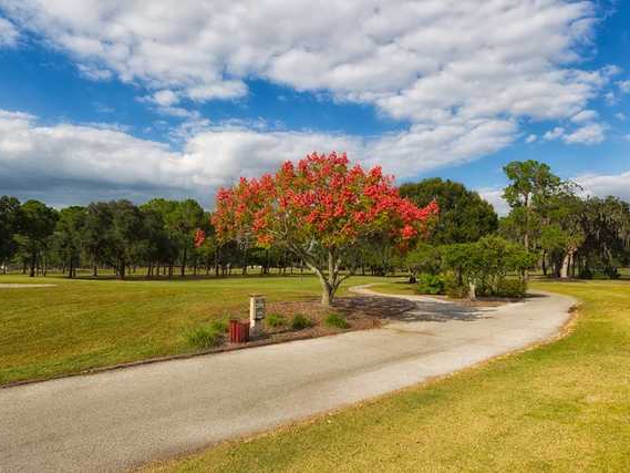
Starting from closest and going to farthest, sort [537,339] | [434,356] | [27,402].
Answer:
[27,402]
[434,356]
[537,339]

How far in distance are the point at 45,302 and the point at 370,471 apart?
19.5 meters

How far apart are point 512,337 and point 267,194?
11712 mm

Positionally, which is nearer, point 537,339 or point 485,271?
point 537,339

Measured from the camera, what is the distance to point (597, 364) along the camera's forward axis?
10.5m

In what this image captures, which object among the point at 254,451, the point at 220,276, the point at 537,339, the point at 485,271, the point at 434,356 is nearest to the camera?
the point at 254,451

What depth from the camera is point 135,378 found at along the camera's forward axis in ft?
31.9

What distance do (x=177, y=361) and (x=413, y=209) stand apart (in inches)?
434

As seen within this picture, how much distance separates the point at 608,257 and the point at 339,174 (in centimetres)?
6579

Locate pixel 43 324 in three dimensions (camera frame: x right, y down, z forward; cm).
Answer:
(-1037, 335, 1529)

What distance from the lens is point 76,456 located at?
589 cm

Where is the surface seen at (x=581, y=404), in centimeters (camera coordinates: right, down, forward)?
(525, 331, 748)

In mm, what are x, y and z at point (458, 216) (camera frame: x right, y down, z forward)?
(17683, -2448, 47206)

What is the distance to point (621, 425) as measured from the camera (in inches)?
255

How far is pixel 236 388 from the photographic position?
29.7ft

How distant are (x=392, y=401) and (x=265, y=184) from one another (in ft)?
38.3

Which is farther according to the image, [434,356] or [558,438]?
[434,356]

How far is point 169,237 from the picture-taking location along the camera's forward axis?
209ft

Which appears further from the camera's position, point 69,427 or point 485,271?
point 485,271

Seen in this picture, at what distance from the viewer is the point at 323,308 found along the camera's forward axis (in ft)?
62.8

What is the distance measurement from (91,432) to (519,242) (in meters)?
63.7

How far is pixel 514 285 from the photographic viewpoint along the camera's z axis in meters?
31.6

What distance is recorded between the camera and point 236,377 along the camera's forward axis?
32.4ft
